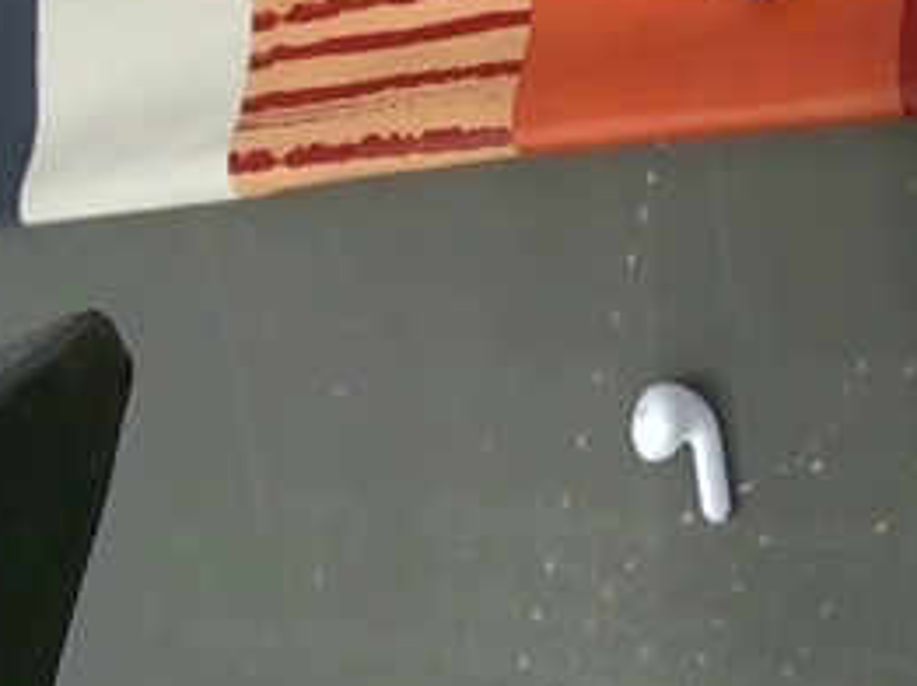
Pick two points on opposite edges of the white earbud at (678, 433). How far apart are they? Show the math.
Actual size ~ 2.6 cm
Edge pixels: (641, 398), (730, 482)
Size in pixels = sqrt((730 - 641)**2 + (482 - 398)**2) = 122 px
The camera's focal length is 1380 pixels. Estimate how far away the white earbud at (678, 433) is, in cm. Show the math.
Depth = focal length * actual size / size in pixels = 1380 * 2.6 / 122 = 29.4 cm
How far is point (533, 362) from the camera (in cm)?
32.8
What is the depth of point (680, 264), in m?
0.310
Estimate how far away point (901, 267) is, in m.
0.285
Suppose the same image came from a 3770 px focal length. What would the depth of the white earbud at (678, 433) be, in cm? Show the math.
Depth = focal length * actual size / size in pixels = 3770 * 2.6 / 122 = 80.3 cm
